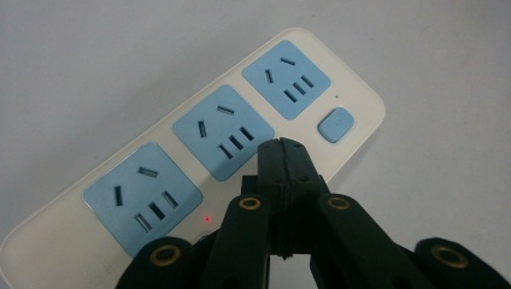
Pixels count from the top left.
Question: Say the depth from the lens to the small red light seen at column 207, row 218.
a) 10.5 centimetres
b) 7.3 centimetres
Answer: a

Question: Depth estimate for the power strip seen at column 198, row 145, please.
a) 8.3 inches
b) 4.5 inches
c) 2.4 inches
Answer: b

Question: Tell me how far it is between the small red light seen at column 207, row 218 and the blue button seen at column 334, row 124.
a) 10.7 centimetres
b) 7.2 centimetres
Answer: b

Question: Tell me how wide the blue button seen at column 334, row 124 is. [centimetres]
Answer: 1.2 centimetres

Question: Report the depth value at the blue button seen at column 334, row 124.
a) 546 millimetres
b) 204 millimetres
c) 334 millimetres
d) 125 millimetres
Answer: d

